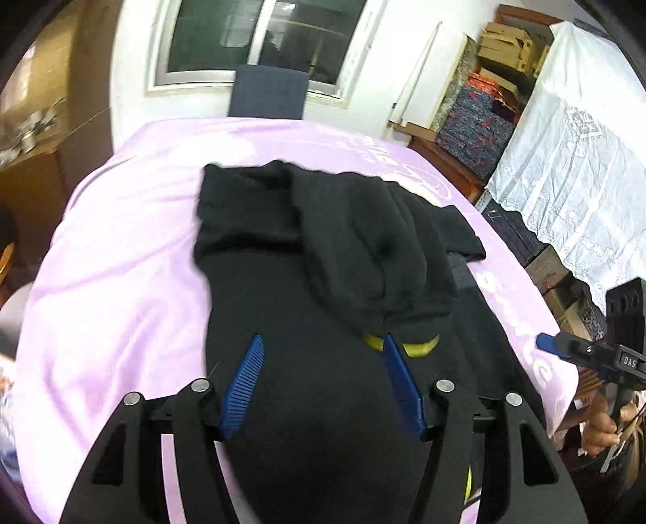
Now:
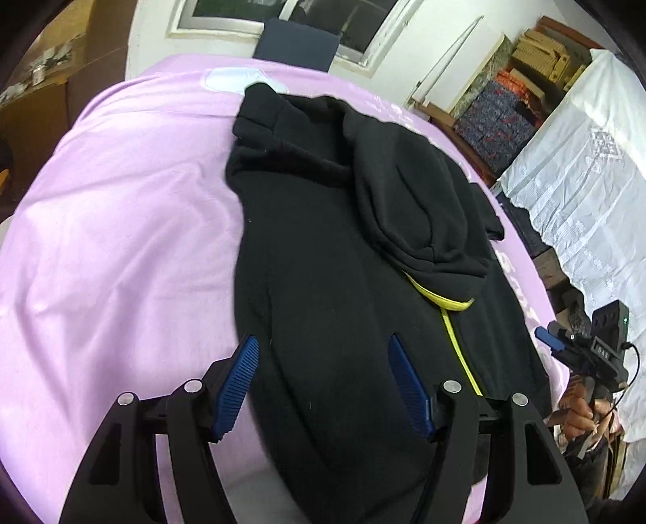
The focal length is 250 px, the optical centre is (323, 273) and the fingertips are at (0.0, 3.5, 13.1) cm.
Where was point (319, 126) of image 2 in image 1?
[273, 192]
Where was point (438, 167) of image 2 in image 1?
[392, 209]
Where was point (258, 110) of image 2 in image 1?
[212, 193]
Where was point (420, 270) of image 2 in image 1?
[376, 325]
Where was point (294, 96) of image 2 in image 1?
[245, 168]
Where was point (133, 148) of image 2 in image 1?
[114, 242]
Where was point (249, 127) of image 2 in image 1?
[208, 212]
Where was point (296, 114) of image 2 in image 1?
[248, 188]
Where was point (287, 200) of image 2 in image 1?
[246, 278]
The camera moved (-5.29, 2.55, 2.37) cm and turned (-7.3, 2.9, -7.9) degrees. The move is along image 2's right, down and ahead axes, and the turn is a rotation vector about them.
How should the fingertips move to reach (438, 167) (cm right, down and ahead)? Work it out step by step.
Same point in image 1: (392, 209)
Lens distortion: too large to triangulate
Depth ≈ 24.4 cm
Right of the camera ≈ 13.1 cm
Down from the camera ≈ -12.2 cm
Offset = (right, down, depth) - fingertips = (13.1, -12.2, 24.4) - (0.0, 3.5, 13.1) = (13.1, -15.7, 11.3) cm
Between the fingers? no
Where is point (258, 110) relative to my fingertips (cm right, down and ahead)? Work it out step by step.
Same point in image 1: (212, 193)
Lens distortion: significant, but it mostly cancels in the depth
Without the rotation = (212, 193) rotated by (7.3, -2.9, 7.9) degrees = (205, 137)
Shift in x = 205 - 258 = -53 px
Pixels from centre = 205 - 323 = -118 px
Depth = (focal length × move right - pixels from centre × move ahead) / shift = (250 × (-5.29) - (-118) × 2.37) / (-53) = (-1322.5 - (-279.66)) / (-53) = -1042.84 / (-53) = 19.7 cm
Right of the camera ≈ -6.3 cm
Down from the camera ≈ -15.8 cm
Offset = (right, down, depth) - fingertips = (-6.3, -15.8, 19.7) - (0.0, 3.5, 13.1) = (-6.3, -19.3, 6.6) cm
Between the fingers? no
